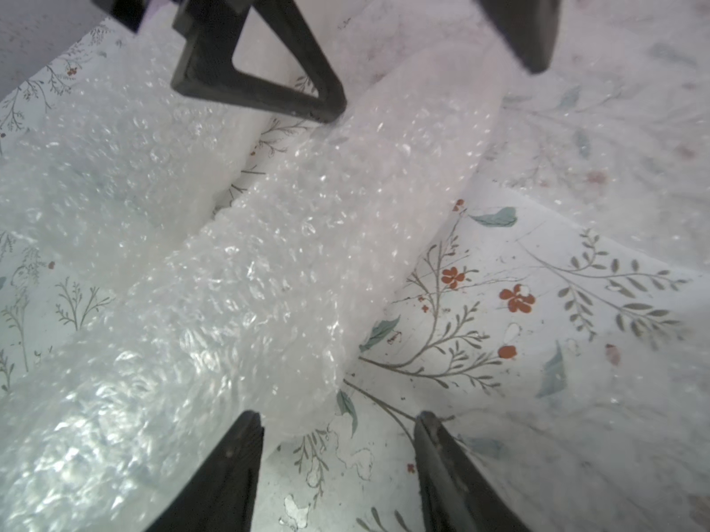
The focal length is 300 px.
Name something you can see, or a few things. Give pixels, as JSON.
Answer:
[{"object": "long roll", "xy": [284, 276]}]

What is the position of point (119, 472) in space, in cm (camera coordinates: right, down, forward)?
(-8.8, 7.2, 10.6)

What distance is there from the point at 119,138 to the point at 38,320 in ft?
0.536

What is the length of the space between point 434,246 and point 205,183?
150 millimetres

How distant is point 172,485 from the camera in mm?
111

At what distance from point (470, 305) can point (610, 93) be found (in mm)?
183

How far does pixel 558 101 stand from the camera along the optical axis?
0.224 m

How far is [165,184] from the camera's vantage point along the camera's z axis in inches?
6.33

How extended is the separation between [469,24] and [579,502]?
0.326 m

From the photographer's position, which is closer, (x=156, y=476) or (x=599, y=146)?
(x=156, y=476)

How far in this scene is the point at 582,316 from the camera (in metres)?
0.169

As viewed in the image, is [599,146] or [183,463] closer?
[183,463]

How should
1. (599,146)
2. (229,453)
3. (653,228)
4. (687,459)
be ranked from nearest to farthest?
(229,453)
(687,459)
(653,228)
(599,146)

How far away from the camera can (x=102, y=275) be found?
14.5 cm

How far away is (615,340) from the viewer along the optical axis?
0.163 m

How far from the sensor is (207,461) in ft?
0.233

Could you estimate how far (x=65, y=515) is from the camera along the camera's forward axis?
100mm

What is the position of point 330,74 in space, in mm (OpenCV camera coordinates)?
(-13, -90, 148)
